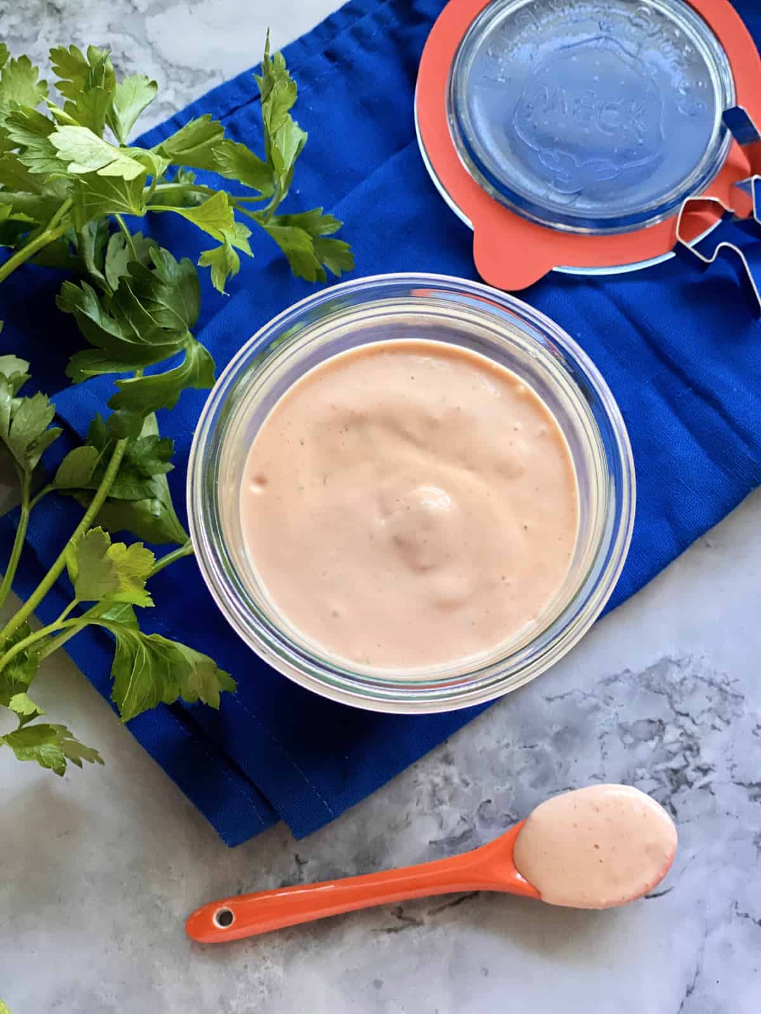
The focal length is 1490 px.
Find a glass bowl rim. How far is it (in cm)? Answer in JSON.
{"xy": [446, 692], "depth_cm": 38.5}
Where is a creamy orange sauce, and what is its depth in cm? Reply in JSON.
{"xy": [411, 505], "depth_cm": 38.2}
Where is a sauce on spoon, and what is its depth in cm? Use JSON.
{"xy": [597, 846], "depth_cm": 40.1}
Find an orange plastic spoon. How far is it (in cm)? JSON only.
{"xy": [359, 893], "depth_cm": 40.5}
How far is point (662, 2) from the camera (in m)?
0.430
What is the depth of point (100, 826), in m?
0.415
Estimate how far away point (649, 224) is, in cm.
42.2
